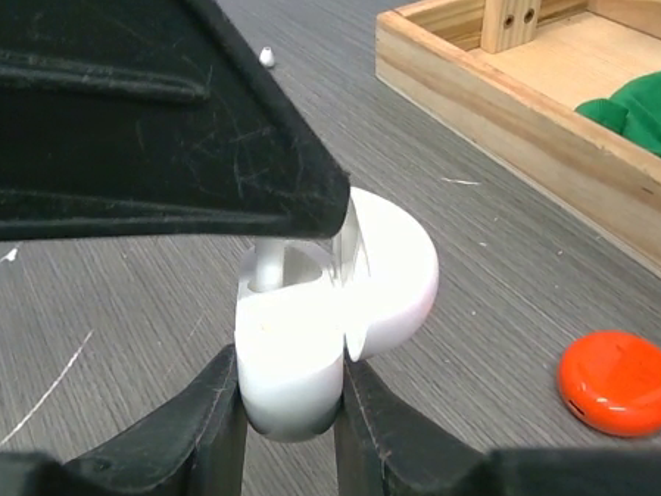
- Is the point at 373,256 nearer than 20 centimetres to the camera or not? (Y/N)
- Y.
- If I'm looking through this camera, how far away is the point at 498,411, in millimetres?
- 260 millimetres, roughly.
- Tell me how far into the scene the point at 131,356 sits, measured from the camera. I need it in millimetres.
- The camera is 290 millimetres from the point at 131,356.
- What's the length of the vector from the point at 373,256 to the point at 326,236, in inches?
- 0.5 inches or so.
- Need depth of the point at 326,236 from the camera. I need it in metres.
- About 0.115 metres.
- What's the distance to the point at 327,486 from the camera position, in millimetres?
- It's about 236 millimetres away.
